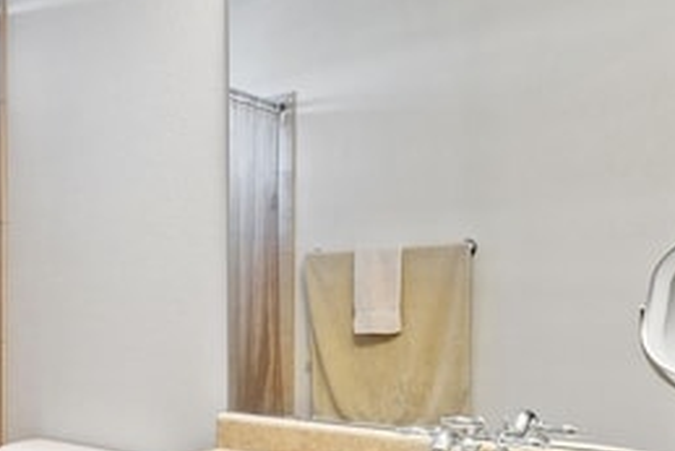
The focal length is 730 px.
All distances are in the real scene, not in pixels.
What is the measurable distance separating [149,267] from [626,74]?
1.01 metres

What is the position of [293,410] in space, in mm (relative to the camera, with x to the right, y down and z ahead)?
(-96, 384, 1511)

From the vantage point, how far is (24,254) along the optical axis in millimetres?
1939

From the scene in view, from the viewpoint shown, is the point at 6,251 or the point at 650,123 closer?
the point at 650,123

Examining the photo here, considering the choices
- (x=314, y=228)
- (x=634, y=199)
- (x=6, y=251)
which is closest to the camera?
(x=634, y=199)

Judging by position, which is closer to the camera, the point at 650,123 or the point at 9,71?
the point at 650,123

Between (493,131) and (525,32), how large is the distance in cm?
16

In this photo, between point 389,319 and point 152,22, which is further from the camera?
point 152,22

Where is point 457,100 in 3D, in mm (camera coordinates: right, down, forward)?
(190, -214, 1430)

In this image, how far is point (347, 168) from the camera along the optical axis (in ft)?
5.00

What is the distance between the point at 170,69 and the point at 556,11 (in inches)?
32.2

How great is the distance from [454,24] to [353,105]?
22 centimetres

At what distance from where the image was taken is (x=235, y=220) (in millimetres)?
1616

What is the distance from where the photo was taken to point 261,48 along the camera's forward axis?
1622mm

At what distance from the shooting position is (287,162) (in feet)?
5.18

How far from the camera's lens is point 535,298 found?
1.34 metres

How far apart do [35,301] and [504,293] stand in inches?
48.5

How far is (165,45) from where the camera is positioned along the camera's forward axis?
175cm

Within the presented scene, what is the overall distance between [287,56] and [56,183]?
0.75 meters

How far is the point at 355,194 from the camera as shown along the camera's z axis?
4.97 ft

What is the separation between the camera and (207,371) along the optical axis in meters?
1.61

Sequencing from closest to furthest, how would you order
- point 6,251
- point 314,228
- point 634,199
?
point 634,199 → point 314,228 → point 6,251

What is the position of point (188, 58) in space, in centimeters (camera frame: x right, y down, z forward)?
(-35, -39, 172)
